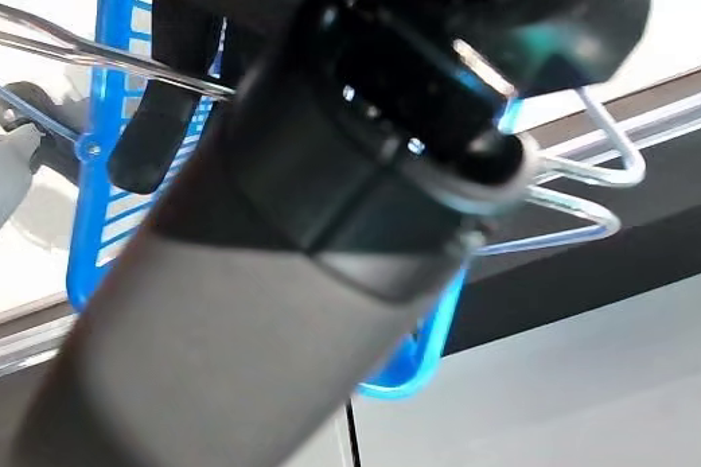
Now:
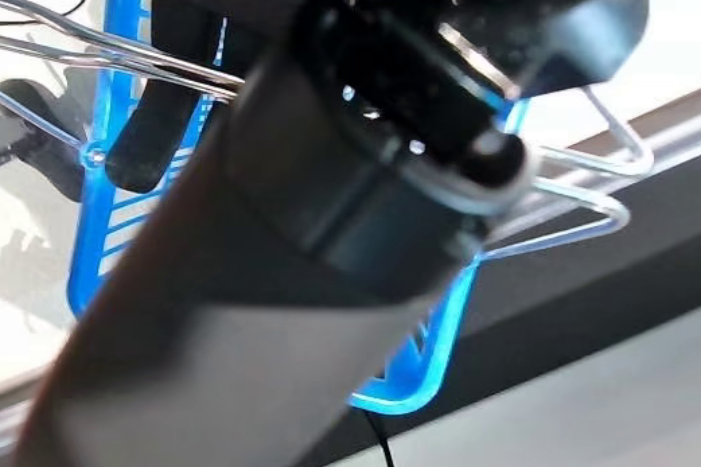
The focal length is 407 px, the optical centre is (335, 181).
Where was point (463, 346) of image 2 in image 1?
hidden
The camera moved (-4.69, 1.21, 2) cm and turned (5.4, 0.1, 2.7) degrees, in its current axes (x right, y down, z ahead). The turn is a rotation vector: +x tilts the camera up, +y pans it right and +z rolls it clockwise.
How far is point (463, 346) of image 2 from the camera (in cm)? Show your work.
In image 1: hidden, so can't triangulate
Depth by eye ~ 58.9 cm
